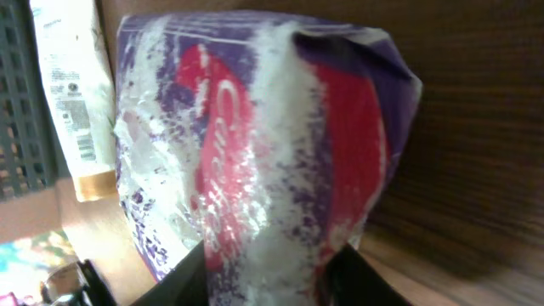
The camera sees pixel [77, 217] at a depth of 24.0 inches.
In the comparison between pixel [53, 167] and pixel [50, 258], the closer to the camera is pixel [53, 167].
The image puts pixel [101, 60] at a depth of 10.6 inches.
Looking through the camera, pixel [397, 122] is about 2.6 inches away.
The z-distance from the camera to pixel [13, 164] is 17.8 inches.
The z-distance from the camera to pixel [176, 255] is 3.9 inches.
In the real scene, pixel [13, 164] and pixel [77, 217] are separated by 7.8 inches, point to point.
